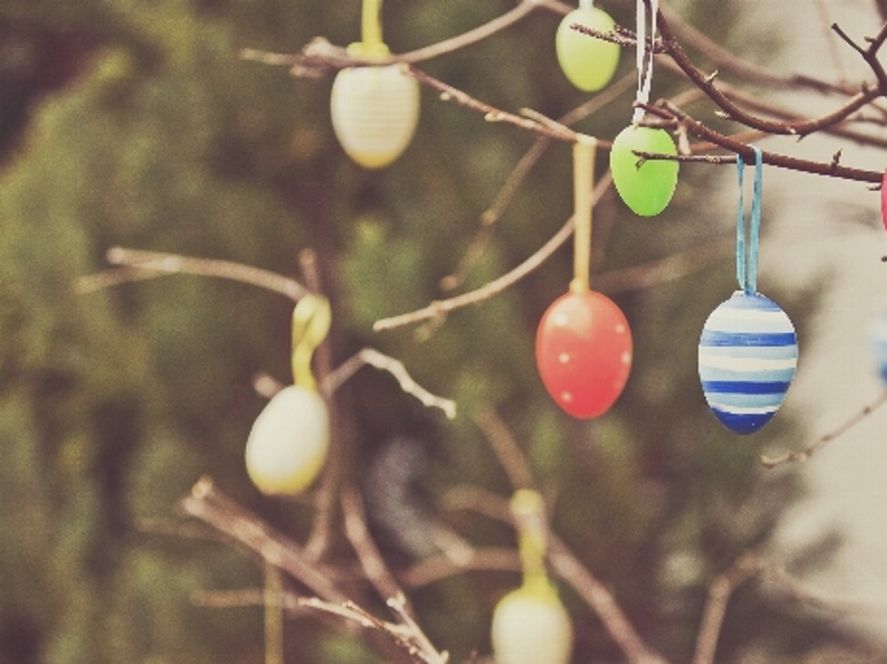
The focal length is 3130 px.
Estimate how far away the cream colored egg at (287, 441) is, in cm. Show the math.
Edge pixels: (287, 386), (287, 496)
Actual size ≈ 5.4 cm
Size in the image = 496 - 386 = 110 px
Depth = focal length × actual size / size in the image = 3130 × 5.4 / 110 = 153.7 cm
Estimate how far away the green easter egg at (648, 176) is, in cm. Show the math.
Edge pixels: (643, 126), (643, 217)
Actual size ≈ 3.6 cm
Size in the image = 217 - 126 = 91 px
Depth = focal length × actual size / size in the image = 3130 × 3.6 / 91 = 123.8 cm
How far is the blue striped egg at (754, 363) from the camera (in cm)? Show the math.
Edge pixels: (745, 291), (745, 434)
Actual size ≈ 5.8 cm
Size in the image = 434 - 291 = 143 px
Depth = focal length × actual size / size in the image = 3130 × 5.8 / 143 = 127.0 cm
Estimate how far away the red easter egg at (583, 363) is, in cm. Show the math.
Edge pixels: (587, 290), (587, 420)
Actual size ≈ 5.7 cm
Size in the image = 420 - 290 = 130 px
Depth = focal length × actual size / size in the image = 3130 × 5.7 / 130 = 137.2 cm
